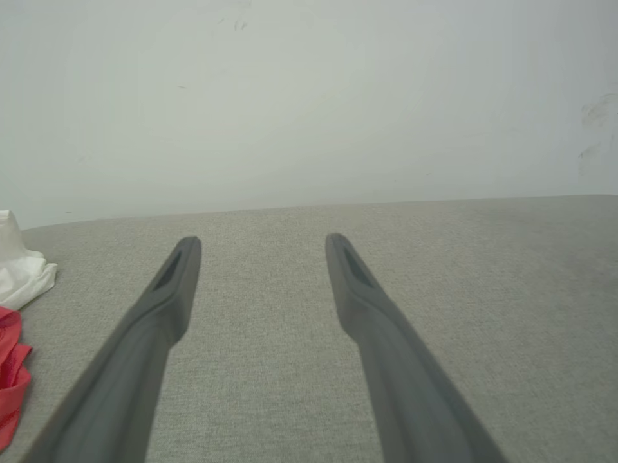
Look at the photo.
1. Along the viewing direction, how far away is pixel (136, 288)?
0.294 meters
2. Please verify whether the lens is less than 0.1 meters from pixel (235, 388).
Nope
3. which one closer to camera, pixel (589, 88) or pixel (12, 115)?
Pixel (12, 115)
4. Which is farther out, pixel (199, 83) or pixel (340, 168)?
Pixel (340, 168)
